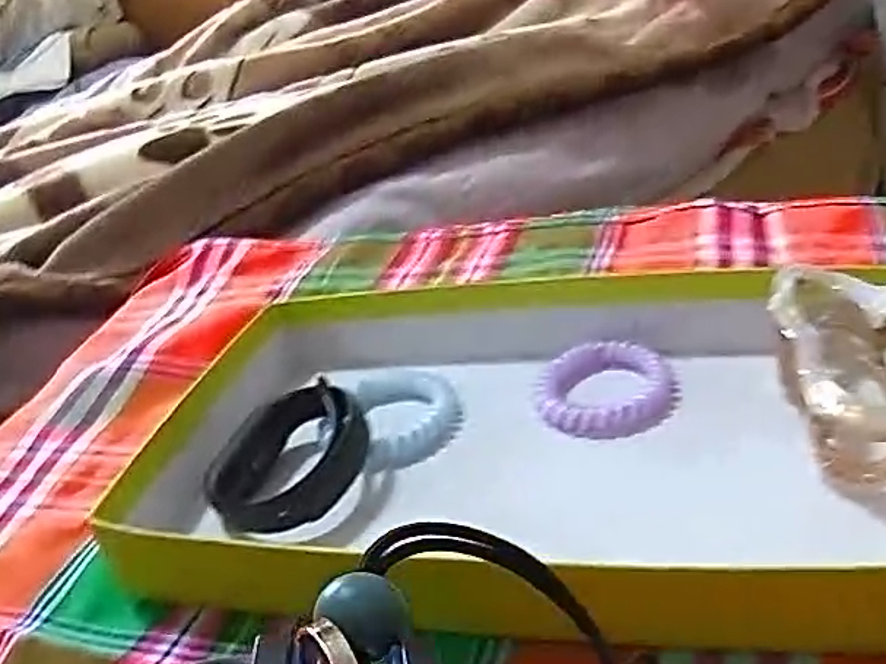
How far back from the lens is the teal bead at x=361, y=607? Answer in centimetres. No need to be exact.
12 centimetres
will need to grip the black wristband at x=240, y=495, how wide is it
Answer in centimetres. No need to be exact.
6 centimetres
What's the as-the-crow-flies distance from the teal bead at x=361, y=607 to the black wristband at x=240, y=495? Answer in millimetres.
200 millimetres
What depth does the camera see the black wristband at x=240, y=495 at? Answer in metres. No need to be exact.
0.32 metres
